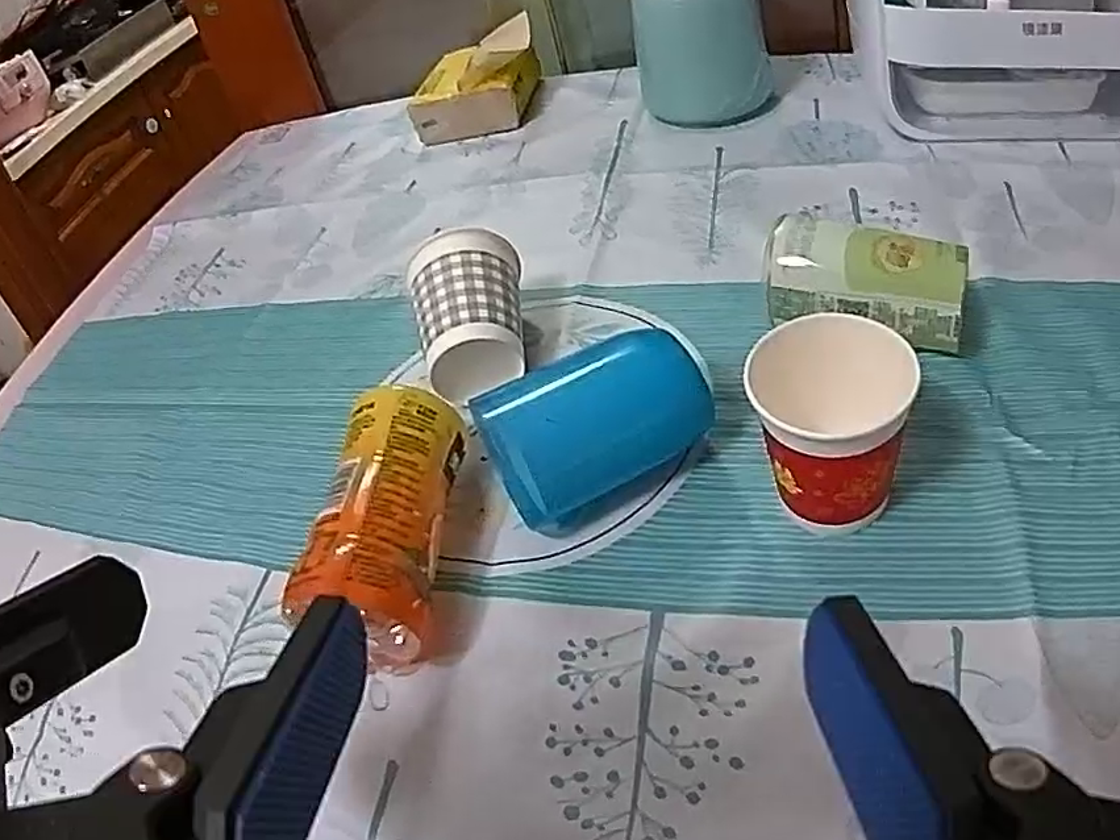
Q1. If x were measured leftward from the right edge, which of the red paper cup located at (827,383) and the image centre would have the higher x, the object or the centre? Return JSON.
A1. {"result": "the centre"}

Q2. Pulling the red paper cup located at (827,383) toward the side edge of the photo it's farthest from: right or left? Return JSON.
A2. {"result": "left"}

Q3. Rotating the picture 90 degrees counterclockwise, which would sit farther right, the orange bottle located at (373,544) or the blue plastic cup located at (621,407)? Return JSON.
A3. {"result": "the orange bottle"}

Q4. Does nudging the blue plastic cup located at (621,407) on its right side, as the camera sees it, move it farther or closer, relative to the orange bottle located at (373,544)? Return JSON.
A4. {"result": "closer"}

Q5. The orange bottle located at (373,544) lands on which side, left or right, if the image is flipped top-to-bottom? Return JSON.
A5. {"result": "left"}

